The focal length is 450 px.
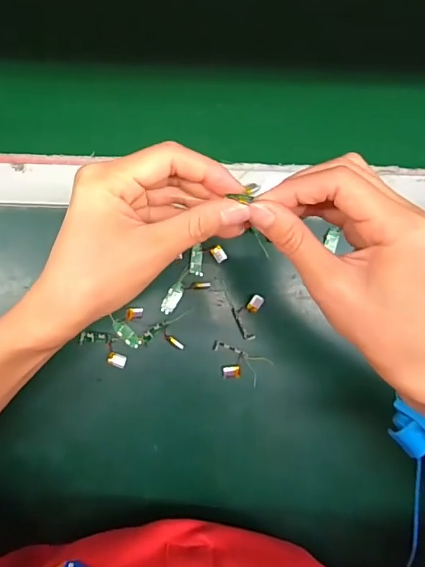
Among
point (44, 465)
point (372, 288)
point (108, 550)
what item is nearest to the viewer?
point (372, 288)

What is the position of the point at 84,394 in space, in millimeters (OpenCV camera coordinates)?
(-111, 92, 397)

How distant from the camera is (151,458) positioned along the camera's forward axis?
406 millimetres

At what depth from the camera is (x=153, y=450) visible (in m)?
0.41

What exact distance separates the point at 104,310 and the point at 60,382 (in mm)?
197

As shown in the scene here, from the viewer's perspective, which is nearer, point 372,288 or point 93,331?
point 372,288

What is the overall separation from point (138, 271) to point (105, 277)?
0.02 metres

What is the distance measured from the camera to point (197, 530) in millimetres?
360

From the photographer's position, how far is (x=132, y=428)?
40.4 cm

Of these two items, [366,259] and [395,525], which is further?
[395,525]

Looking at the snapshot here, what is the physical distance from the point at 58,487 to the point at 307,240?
30.2cm

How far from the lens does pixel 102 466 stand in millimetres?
401

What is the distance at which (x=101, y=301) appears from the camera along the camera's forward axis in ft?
0.72

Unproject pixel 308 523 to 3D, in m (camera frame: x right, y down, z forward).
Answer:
(0.074, 0.189, 0.418)

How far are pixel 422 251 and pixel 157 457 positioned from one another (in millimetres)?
284

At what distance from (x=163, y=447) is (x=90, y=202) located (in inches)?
10.36

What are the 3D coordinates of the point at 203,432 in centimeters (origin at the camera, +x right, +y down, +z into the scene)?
(-1.1, 12.2, 41.0)

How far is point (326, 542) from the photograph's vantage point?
0.42 m

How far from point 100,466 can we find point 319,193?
0.985 ft

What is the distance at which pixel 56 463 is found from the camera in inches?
15.47

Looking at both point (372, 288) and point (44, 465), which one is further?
point (44, 465)

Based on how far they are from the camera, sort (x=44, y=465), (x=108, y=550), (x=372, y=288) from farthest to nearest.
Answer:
1. (x=44, y=465)
2. (x=108, y=550)
3. (x=372, y=288)

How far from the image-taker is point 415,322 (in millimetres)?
236
